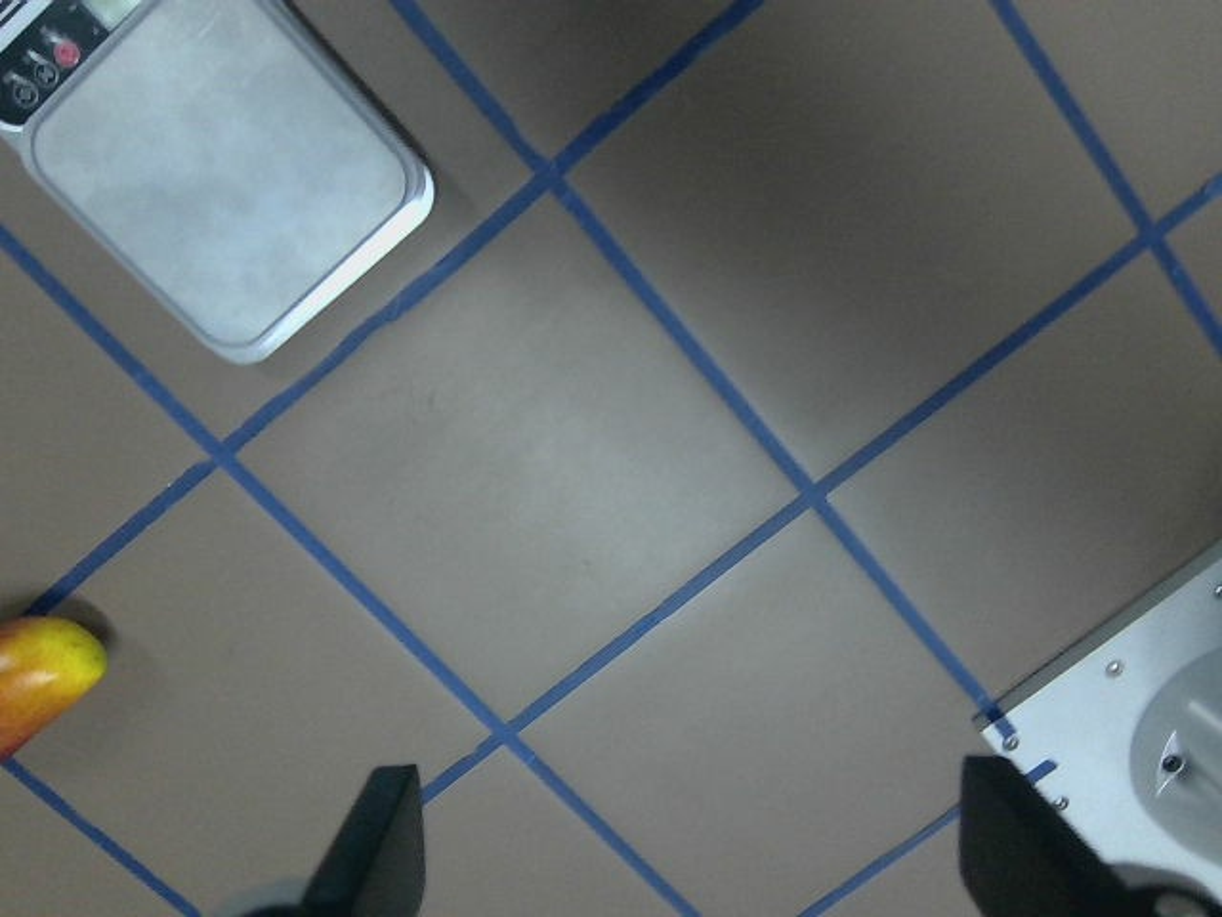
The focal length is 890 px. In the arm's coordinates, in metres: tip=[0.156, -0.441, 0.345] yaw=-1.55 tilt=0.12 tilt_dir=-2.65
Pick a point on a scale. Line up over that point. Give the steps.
Scale: at (197, 132)
Where the gripper would land: (609, 431)
Offset right in the picture ≈ -0.193 m
Offset up in the picture ≈ 0.158 m
Picture right, in the arm's axes = (cos(yaw), sin(yaw)) = (cos(-1.55), sin(-1.55)) = (0.021, -1.000)
Picture up, in the arm's axes = (-sin(yaw), cos(yaw)) = (1.000, 0.021)
Move = offset right × picture right + offset up × picture up = -0.193 × (0.021, -1.000) + 0.158 × (1.000, 0.021) = (0.154, 0.196) m
New position = tip + move = (0.156, -0.441) + (0.154, 0.196) = (0.310, -0.245) m
Distance to move = √(0.154² + 0.196²) = 0.249 m
Lined up before moving (within 0.02 m)? 0.249 ≥ 0.02, so no
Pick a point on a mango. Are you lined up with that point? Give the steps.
Mango: at (52, 660)
Where the gripper would land: (609, 431)
Offset right in the picture ≈ -0.303 m
Offset up in the picture ≈ -0.109 m
Picture right, in the arm's axes = (cos(yaw), sin(yaw)) = (cos(-1.55), sin(-1.55)) = (0.021, -1.000)
Picture up, in the arm's axes = (-sin(yaw), cos(yaw)) = (1.000, 0.021)
Move = offset right × picture right + offset up × picture up = -0.303 × (0.021, -1.000) + (-0.109) × (1.000, 0.021) = (-0.115, 0.301) m
New position = tip + move = (0.156, -0.441) + (-0.115, 0.301) = (0.041, -0.140) m
Distance to move = √((-0.115)² + 0.301²) = 0.322 m
Lined up (within 0.02 m)? 0.322 ≥ 0.02, so no
